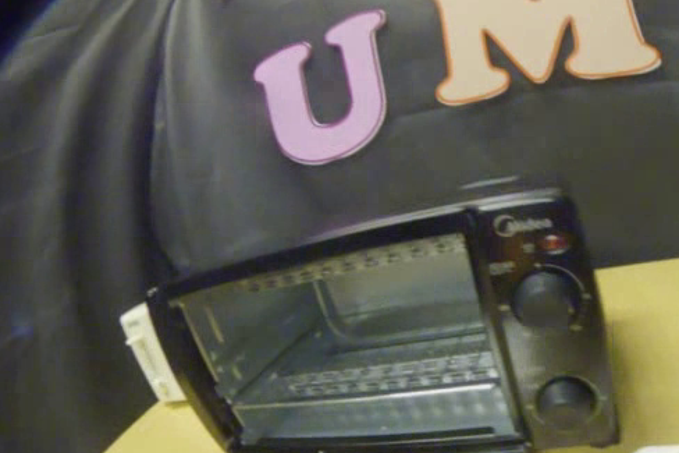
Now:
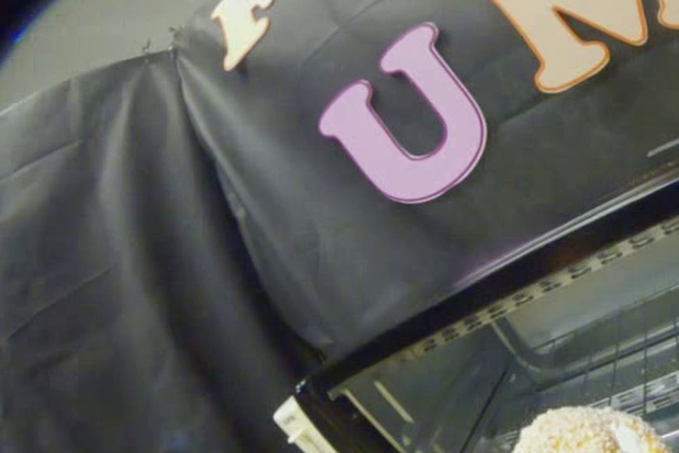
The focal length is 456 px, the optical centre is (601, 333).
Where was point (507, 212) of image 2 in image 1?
[369, 196]
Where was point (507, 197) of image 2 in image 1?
[376, 182]
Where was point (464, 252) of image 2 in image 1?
[323, 219]
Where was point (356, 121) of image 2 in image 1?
[285, 78]
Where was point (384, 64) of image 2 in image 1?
[329, 35]
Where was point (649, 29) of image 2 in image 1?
[553, 71]
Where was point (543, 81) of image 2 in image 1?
[443, 92]
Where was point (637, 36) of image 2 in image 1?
[540, 75]
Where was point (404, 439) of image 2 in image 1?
[212, 355]
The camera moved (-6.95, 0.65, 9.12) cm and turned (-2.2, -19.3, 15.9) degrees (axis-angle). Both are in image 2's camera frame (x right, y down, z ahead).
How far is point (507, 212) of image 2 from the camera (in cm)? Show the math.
Same point in image 1: (369, 196)
Lens distortion: too large to triangulate
Estimated depth ≈ 68.9 cm
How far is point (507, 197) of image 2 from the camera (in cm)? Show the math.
Same point in image 1: (376, 182)
Lens distortion: too large to triangulate
Estimated depth ≈ 67.5 cm
